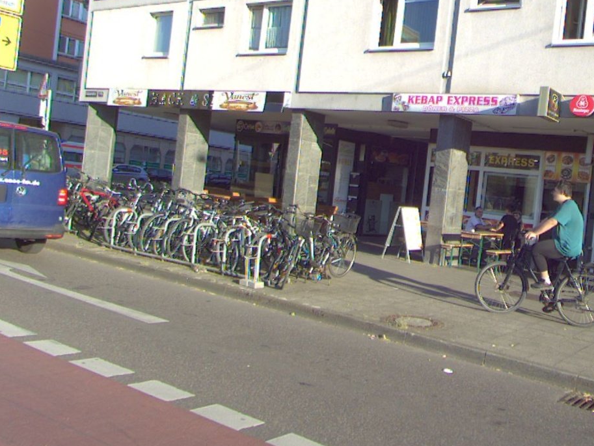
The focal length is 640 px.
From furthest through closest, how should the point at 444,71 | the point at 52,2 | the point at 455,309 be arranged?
the point at 52,2, the point at 444,71, the point at 455,309

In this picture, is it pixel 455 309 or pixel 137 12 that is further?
pixel 137 12

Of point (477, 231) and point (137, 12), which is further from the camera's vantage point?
point (137, 12)

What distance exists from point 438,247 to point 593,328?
5513 millimetres

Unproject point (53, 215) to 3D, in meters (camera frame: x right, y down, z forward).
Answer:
(-3.59, -0.12, 10.73)

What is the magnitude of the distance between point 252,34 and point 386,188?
584 cm

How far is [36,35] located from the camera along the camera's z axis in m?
52.0

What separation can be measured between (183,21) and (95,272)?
10.9 m

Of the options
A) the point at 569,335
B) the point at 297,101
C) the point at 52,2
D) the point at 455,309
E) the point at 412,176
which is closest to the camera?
the point at 569,335

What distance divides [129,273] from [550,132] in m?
9.04

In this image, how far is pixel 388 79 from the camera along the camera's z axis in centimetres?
1413

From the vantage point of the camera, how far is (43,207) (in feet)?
34.8

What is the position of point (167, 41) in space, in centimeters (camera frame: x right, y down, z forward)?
(-370, -520, 2007)

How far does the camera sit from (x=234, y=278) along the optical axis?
1000 cm

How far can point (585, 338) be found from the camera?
746 cm

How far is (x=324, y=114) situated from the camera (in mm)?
16262

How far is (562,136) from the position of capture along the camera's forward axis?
1380 cm

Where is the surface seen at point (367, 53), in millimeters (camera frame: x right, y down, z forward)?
(1629, -3732, 14549)

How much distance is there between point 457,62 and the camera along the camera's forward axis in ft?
42.3

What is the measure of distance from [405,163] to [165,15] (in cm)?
826

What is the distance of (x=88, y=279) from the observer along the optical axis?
9.61 meters

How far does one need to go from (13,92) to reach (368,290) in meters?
47.4
